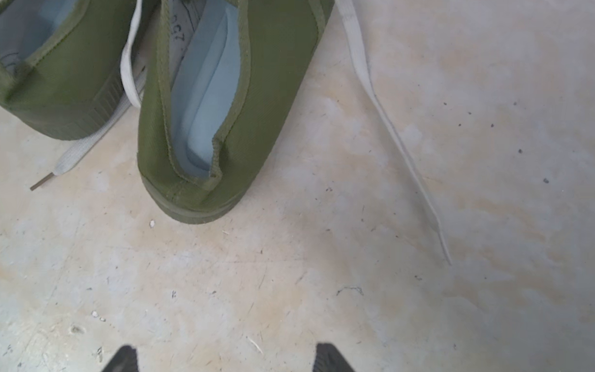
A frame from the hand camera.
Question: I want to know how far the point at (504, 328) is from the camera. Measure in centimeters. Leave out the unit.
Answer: 23.4

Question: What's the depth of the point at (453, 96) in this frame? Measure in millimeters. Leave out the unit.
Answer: 255

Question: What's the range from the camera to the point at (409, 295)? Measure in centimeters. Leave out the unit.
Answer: 22.7

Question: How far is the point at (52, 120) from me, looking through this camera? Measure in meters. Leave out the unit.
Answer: 0.165

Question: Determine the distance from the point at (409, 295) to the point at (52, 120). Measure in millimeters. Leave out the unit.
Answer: 240

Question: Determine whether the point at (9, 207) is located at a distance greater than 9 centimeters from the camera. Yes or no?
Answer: Yes.

